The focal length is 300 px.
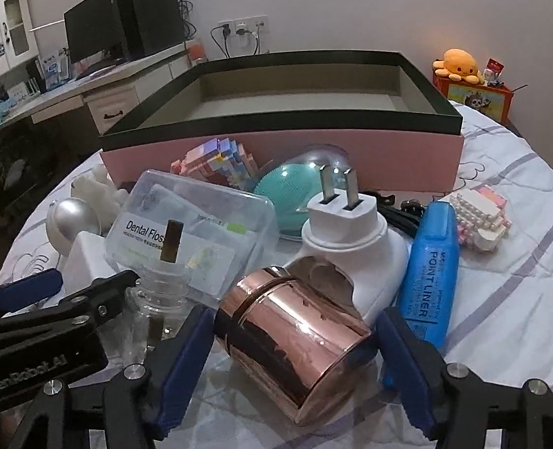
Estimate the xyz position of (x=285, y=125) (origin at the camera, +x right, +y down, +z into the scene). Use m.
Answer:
(0.005, -0.064, 0.189)

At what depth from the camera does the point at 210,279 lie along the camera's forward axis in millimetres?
129

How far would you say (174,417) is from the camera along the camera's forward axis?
0.218ft

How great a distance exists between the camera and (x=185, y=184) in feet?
0.526

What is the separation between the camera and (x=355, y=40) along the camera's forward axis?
1.112 meters

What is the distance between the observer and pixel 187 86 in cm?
35.7

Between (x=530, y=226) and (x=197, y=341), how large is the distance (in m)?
0.215

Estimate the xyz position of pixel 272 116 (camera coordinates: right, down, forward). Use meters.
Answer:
(-0.003, -0.070, 0.186)

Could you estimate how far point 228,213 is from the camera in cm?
14.4

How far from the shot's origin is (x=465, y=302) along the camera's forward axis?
0.127 meters

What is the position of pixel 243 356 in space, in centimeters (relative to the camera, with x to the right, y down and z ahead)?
(-1.2, 4.7, 10.0)

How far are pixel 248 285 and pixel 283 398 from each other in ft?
0.142

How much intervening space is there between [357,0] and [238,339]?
137.1 cm

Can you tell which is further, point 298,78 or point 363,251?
point 298,78

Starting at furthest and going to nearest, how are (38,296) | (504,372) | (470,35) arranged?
(470,35) → (38,296) → (504,372)

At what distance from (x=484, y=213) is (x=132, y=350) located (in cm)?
19.8

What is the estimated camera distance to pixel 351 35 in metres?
1.102

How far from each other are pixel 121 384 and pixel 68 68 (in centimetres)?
229.1

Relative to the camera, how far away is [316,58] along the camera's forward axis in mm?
354

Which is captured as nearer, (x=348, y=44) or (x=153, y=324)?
(x=153, y=324)

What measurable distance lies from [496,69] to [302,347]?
4.735 feet

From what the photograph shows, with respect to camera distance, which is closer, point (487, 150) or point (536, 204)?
point (536, 204)

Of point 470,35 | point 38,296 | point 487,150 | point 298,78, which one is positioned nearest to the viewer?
point 38,296
